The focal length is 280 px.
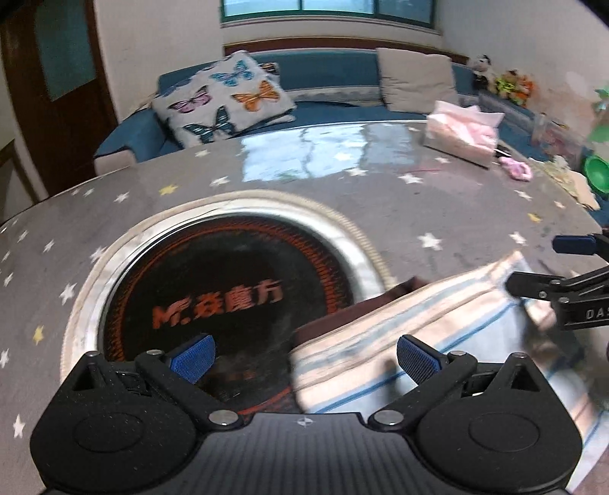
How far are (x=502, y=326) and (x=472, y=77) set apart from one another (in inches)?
92.65

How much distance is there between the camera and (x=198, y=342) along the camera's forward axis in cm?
12.1

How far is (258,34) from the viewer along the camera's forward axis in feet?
5.138

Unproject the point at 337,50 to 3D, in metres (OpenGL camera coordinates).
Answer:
(0.183, 1.344, -1.370)

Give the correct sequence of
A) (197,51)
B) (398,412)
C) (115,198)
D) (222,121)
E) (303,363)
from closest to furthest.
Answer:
1. (398,412)
2. (303,363)
3. (115,198)
4. (222,121)
5. (197,51)

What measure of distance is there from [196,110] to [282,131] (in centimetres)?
97.3

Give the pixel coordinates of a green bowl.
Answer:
[596, 175]

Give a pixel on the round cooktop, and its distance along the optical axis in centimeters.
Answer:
[228,289], 23.2 centimeters

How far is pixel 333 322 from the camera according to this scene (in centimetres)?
17.5

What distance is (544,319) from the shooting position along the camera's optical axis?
0.513ft

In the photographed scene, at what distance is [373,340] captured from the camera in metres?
0.160

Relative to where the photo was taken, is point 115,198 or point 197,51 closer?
point 115,198

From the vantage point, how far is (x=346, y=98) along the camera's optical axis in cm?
155.0

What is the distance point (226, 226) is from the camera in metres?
0.287

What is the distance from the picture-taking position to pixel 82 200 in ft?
1.155

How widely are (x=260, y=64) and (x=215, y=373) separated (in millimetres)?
1699

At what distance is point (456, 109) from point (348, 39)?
1.809 metres

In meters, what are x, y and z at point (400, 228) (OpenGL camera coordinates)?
(0.094, 0.040, -0.273)

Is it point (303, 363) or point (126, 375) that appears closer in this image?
point (126, 375)
